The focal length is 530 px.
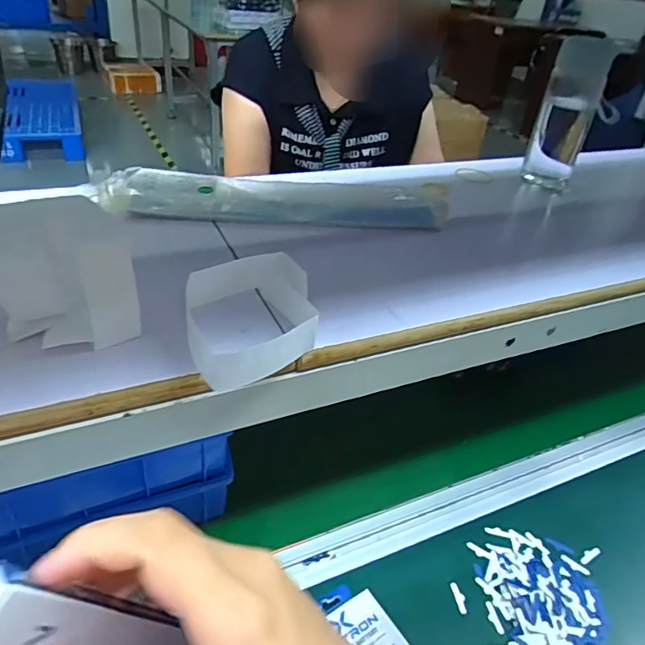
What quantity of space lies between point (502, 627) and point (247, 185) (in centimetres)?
46.2

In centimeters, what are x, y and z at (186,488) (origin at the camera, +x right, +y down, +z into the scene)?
(-11.7, 14.3, 45.5)

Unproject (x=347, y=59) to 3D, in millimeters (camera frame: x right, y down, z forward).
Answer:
(44, -467, 940)

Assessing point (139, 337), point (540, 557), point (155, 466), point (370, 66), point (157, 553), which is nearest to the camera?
point (157, 553)

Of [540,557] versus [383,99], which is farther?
[383,99]

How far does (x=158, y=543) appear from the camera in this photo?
164 millimetres

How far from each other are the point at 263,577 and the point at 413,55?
3.217ft

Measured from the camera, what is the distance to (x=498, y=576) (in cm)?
47.8

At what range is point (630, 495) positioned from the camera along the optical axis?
2.076 ft

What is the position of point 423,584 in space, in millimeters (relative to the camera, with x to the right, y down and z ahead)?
(89, 232, 469)

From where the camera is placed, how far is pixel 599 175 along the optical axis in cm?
103.6

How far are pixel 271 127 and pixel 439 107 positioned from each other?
1.919m

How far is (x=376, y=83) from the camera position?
98.7 centimetres

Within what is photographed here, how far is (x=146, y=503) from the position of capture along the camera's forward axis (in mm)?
441

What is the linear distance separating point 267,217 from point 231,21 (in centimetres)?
242.7

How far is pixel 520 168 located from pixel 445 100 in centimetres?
217.9

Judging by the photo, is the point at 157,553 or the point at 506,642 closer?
the point at 157,553

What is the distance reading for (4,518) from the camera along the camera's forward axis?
15.61 inches

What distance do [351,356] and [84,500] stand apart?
0.247 meters

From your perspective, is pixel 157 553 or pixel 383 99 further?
pixel 383 99

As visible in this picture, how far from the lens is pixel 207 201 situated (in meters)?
0.489

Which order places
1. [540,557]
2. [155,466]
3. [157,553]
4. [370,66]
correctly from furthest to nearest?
[370,66], [540,557], [155,466], [157,553]

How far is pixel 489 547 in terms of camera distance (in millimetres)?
501
